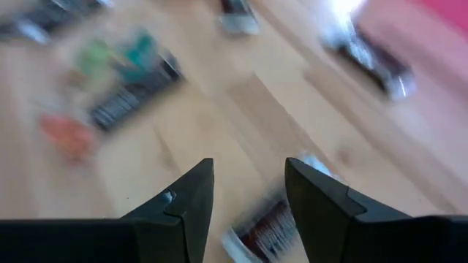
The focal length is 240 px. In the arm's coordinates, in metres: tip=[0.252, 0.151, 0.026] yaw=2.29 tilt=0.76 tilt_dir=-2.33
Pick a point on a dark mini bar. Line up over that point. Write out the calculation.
Dark mini bar: at (265, 224)
Spot straight below the gripper: (255, 186)
Error right in the picture ~ 0.005 m
Error up in the picture ~ -0.023 m
Picture right, in the arm's axes = (cos(yaw), sin(yaw)) = (cos(2.29), sin(2.29)) = (-0.659, 0.752)
Picture up, in the arm's axes = (-sin(yaw), cos(yaw)) = (-0.752, -0.659)
Move = error right * picture right + error up * picture up = 0.005 * (-0.659, 0.752) + (-0.023) * (-0.752, -0.659) = (0.014, 0.019) m
New position = tip + move = (0.252, 0.151) + (0.014, 0.019) = (0.266, 0.170) m
Distance to move = sqrt(0.014**2 + 0.019**2) = 0.024 m
Lined up before moving (within 0.02 m)? 0.024 >= 0.02, so no
